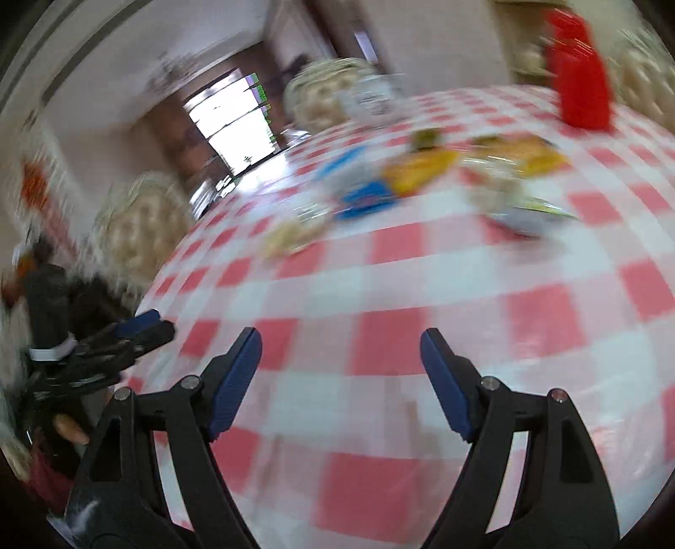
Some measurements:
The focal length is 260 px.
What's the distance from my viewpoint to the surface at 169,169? It's 4053 millimetres away.
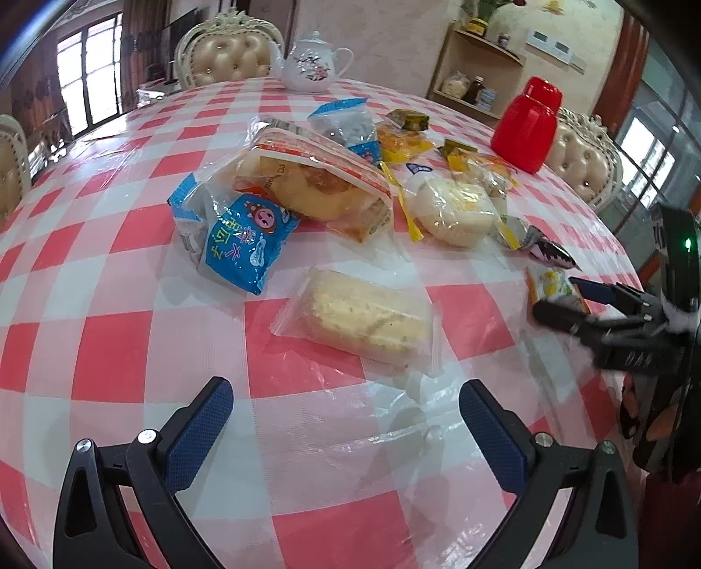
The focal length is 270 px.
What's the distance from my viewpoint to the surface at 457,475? It's 105 millimetres away.
